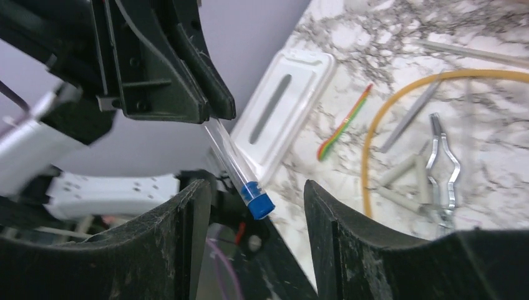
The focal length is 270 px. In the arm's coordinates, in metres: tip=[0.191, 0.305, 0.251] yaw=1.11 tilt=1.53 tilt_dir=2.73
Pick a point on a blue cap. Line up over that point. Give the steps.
Blue cap: pixel (261, 206)
Going straight down, the gripper lands at: (256, 186)
Error right in the picture ≈ 0.004 m
Error up in the picture ≈ -0.013 m
Picture right, in the arm's axes = (cos(yaw), sin(yaw)) = (cos(1.11), sin(1.11)) = (0.445, 0.896)
Picture up, in the arm's axes = (-sin(yaw), cos(yaw)) = (-0.896, 0.445)
Move = error right * picture right + error up * picture up = 0.004 * (0.445, 0.896) + (-0.013) * (-0.896, 0.445) = (0.013, -0.002) m
Target = tip + move = (0.191, 0.305) + (0.013, -0.002) = (0.204, 0.303) m
Length of the move = sqrt(0.013^2 + (-0.002)^2) = 0.013 m
Lined up before moving (within 0.02 m)? 0.013 < 0.02, so yes
